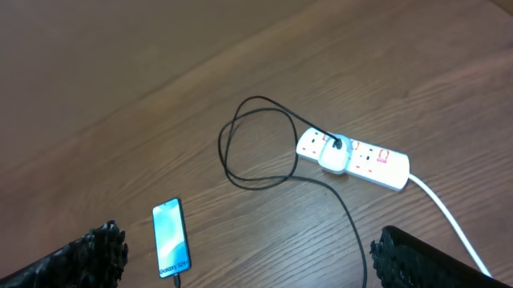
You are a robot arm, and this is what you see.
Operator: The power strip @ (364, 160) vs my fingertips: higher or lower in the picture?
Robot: higher
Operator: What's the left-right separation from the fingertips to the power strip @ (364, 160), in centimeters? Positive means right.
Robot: 20.1
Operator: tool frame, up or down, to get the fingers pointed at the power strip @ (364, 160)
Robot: down
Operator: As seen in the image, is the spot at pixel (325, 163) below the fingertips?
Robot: no
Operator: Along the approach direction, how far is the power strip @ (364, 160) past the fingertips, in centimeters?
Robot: 35.2
